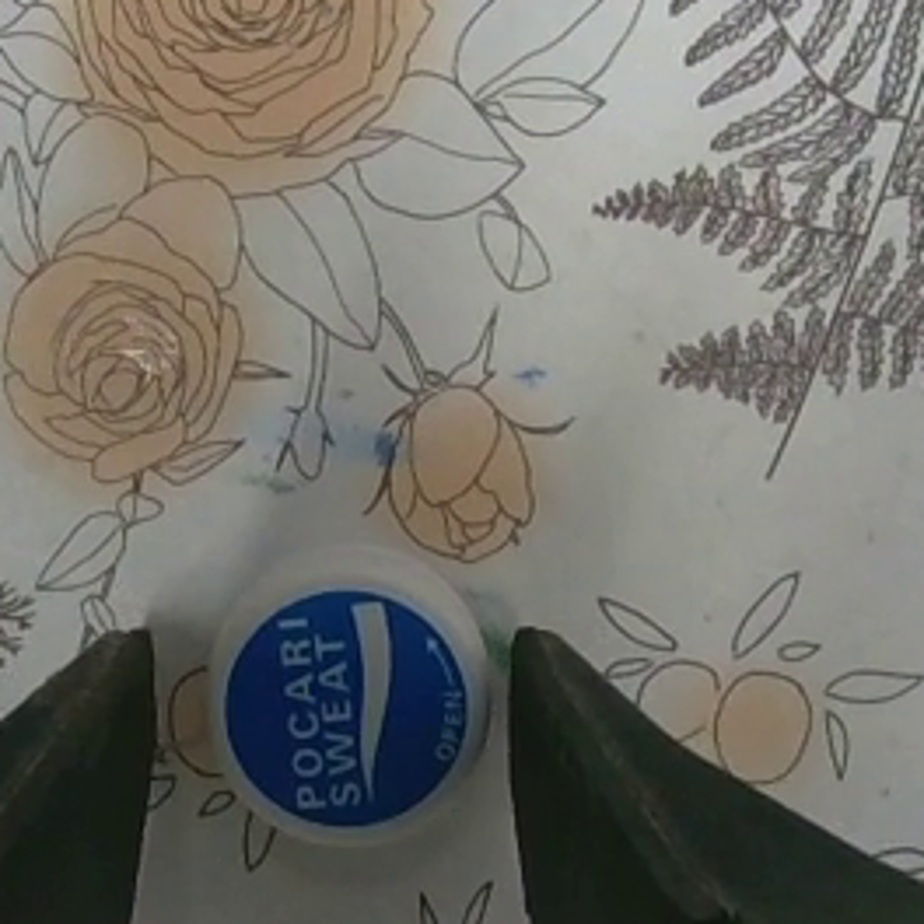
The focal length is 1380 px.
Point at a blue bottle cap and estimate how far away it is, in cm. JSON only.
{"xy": [351, 656], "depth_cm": 13.9}
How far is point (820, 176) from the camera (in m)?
0.149
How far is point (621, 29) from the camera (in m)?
0.148
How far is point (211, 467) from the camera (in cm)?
15.3
